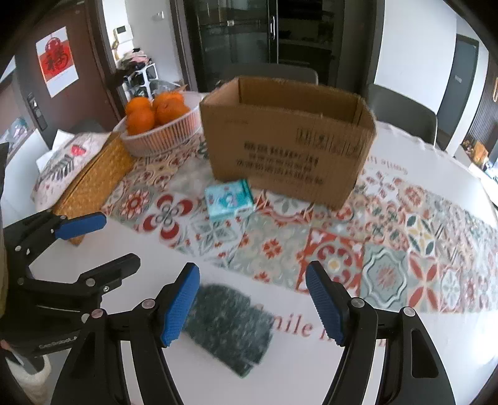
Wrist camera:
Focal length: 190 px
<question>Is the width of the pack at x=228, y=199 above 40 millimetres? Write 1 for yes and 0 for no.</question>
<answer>1</answer>
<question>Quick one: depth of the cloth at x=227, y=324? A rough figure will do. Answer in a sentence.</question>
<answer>From the look of it, the cloth at x=227, y=324 is 182 millimetres from the camera.</answer>
